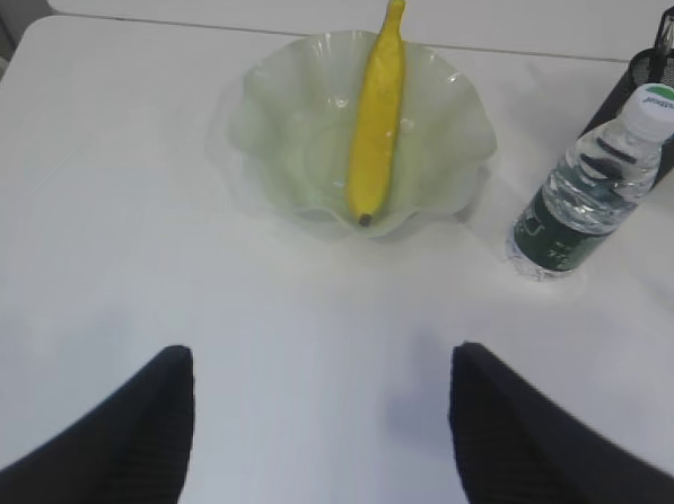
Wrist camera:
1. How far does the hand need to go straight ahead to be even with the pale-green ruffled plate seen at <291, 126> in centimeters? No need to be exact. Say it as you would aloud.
forty-one centimetres
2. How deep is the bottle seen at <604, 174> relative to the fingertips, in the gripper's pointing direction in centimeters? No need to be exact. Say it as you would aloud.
twenty-four centimetres
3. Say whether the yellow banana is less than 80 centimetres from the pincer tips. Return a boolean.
true
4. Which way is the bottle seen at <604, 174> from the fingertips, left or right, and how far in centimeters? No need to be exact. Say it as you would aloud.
right by eighteen centimetres
